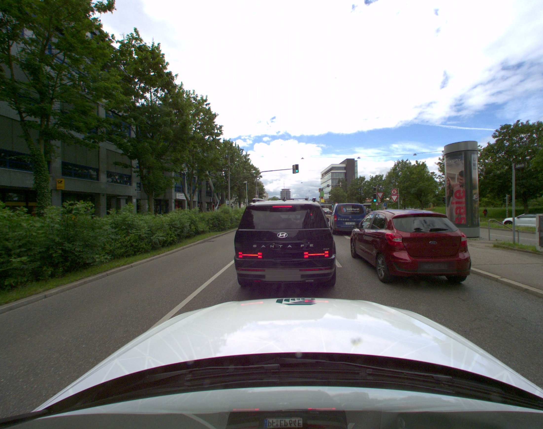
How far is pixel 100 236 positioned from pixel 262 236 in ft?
20.9

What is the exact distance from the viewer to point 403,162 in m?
57.5

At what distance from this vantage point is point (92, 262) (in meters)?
7.29

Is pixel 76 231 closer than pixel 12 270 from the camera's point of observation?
No

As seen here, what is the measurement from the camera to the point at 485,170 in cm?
3141

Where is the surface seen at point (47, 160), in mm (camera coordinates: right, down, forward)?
(-10221, -2482, 11934)

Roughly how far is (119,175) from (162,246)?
15.7 metres

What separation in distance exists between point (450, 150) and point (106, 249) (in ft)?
50.3

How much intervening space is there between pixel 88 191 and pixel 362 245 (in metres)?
21.0

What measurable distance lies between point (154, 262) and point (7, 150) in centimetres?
1302

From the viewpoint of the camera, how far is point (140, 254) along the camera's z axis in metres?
9.13

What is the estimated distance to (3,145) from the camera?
1402 centimetres

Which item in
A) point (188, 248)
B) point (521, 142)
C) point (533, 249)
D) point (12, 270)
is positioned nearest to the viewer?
point (12, 270)

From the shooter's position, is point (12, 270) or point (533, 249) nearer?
point (12, 270)

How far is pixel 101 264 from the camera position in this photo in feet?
22.0

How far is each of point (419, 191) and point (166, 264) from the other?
4363 cm

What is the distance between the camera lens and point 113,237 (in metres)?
8.22

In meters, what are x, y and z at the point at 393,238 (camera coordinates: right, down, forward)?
(2.35, 0.45, 4.37)

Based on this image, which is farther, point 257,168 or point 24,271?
point 257,168

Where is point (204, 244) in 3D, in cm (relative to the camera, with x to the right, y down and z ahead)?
(-319, 143, 1209)

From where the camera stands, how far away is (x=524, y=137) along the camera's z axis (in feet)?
89.4

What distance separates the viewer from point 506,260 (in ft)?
18.9

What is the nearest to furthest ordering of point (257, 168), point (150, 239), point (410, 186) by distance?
1. point (150, 239)
2. point (410, 186)
3. point (257, 168)
